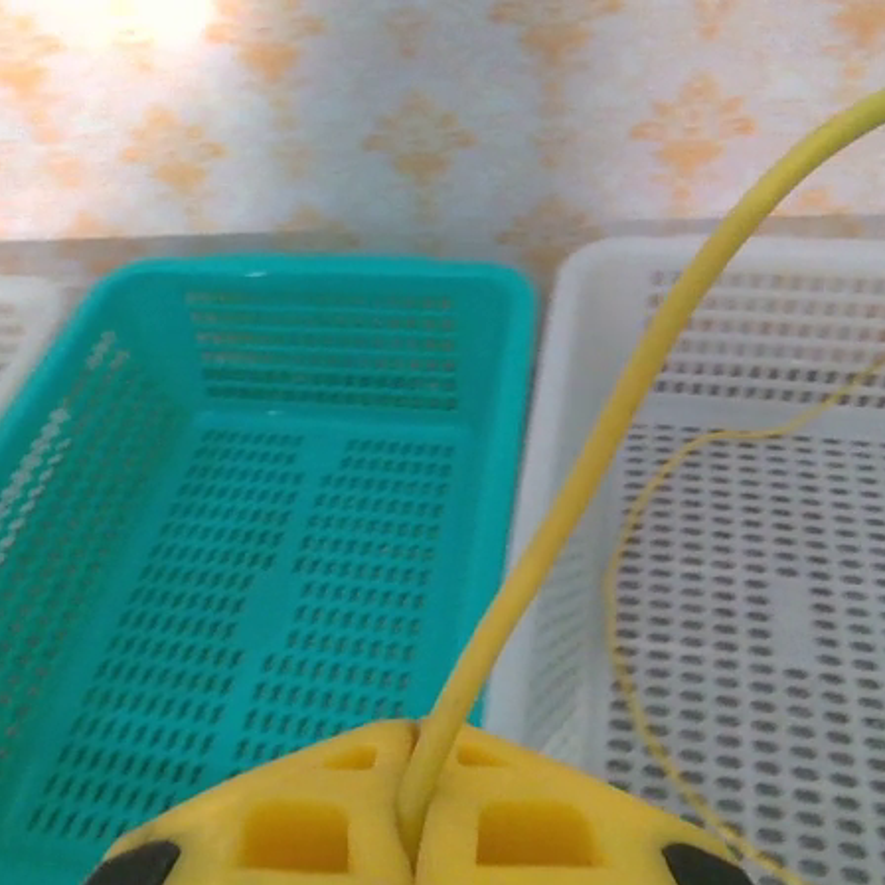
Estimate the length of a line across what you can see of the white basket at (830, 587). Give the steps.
Real size ≈ 29.9 cm
Opposite edges: (764, 240), (764, 846)
Size in the image = 846 − 240 = 606 px
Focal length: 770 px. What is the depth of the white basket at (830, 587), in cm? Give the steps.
Distance = focal length × real size ÷ size in the image = 770 × 29.9 ÷ 606 = 38.0 cm
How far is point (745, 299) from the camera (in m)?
0.428
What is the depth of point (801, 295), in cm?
41.9
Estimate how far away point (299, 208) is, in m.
0.458
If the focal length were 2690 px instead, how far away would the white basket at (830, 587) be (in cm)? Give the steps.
Distance = focal length × real size ÷ size in the image = 2690 × 29.9 ÷ 606 = 132.7 cm
